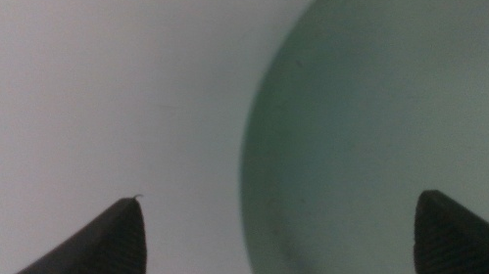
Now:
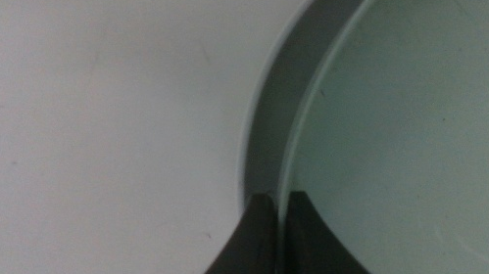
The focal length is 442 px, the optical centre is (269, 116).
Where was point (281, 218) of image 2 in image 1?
on the gripper
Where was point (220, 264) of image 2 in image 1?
on the gripper
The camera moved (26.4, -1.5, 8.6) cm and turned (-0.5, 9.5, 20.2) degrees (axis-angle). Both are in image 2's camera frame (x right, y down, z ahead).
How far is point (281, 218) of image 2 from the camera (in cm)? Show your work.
Same point in image 1: it moves with the camera, so can't triangulate
Depth ≈ 11.6 cm
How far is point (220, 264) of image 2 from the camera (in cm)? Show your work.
Same point in image 1: it moves with the camera, so can't triangulate
Depth ≈ 8.2 cm
